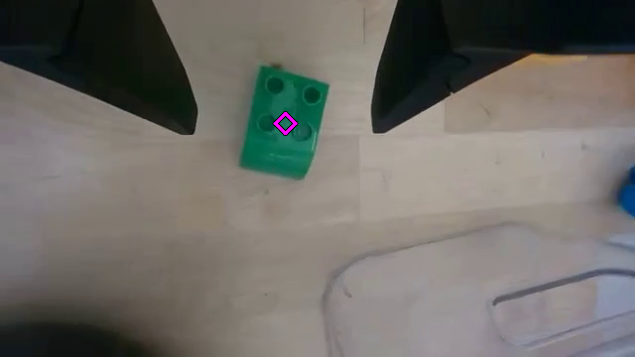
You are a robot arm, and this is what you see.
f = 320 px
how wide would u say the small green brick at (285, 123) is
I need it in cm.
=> 3.3
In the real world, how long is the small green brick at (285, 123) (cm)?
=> 4.8
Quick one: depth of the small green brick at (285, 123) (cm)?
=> 14.9
